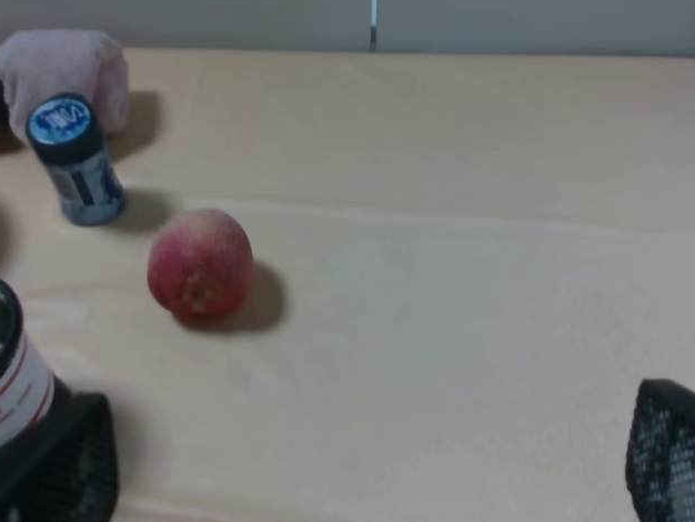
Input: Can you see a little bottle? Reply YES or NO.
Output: YES
